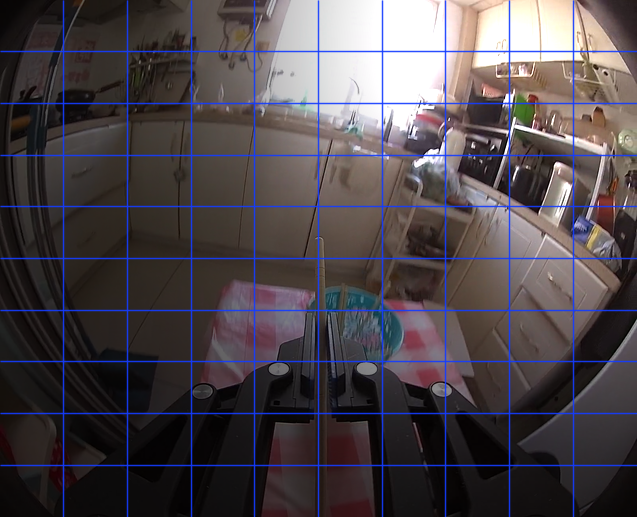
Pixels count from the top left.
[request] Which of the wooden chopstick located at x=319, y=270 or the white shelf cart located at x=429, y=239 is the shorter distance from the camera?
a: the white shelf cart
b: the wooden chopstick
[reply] b
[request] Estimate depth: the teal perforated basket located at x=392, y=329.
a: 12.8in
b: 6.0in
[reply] a
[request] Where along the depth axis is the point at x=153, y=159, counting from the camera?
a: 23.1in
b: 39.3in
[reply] b
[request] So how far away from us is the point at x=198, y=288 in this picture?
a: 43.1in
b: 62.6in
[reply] a
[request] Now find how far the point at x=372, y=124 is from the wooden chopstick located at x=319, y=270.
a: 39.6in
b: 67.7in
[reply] b
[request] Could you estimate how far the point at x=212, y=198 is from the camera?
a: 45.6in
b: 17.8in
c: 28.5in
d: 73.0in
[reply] a
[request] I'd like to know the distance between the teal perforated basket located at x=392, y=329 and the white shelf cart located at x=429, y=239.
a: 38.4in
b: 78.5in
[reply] a
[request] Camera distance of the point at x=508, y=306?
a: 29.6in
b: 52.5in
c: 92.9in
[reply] a
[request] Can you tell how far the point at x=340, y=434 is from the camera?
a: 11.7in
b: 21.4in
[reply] a
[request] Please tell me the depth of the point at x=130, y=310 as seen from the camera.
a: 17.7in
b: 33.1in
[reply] b
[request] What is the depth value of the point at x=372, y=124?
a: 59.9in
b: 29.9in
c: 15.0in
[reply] a
